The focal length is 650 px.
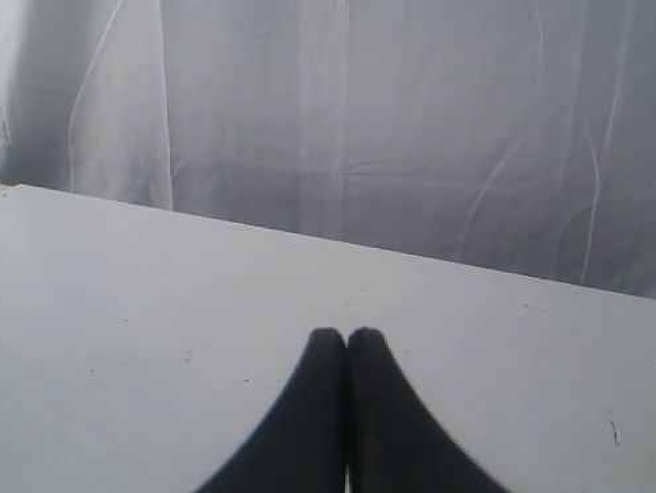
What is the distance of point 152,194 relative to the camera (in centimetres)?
91.9

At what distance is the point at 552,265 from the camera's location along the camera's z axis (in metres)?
0.823

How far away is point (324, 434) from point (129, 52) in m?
0.849

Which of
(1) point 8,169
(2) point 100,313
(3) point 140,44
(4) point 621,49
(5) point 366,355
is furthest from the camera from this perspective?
(1) point 8,169

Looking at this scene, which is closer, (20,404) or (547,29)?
(20,404)

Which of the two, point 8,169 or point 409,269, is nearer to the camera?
point 409,269

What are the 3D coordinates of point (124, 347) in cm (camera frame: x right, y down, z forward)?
(-16.5, 8.1, 53.6)

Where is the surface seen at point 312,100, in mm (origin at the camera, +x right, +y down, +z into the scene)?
(-19, -184, 807)

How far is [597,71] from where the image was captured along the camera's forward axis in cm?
72.0

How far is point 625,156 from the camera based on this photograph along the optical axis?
2.455ft

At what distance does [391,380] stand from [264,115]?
2.500 feet

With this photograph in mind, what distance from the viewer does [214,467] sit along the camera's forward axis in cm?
42.0

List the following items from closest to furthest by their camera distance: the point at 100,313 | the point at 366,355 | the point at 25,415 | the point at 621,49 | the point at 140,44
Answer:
the point at 366,355
the point at 25,415
the point at 100,313
the point at 621,49
the point at 140,44

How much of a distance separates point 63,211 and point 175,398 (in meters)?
0.405

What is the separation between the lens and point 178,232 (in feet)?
2.486

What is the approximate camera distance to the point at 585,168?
76.5cm

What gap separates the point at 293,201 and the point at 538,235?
319 mm

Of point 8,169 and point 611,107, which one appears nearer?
point 611,107

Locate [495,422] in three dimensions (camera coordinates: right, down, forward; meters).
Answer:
(0.122, 0.127, 0.480)

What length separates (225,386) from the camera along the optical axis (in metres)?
0.496

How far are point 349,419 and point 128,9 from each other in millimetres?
837

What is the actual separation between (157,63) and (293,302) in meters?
0.409

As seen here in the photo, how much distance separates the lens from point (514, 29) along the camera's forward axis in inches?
28.42
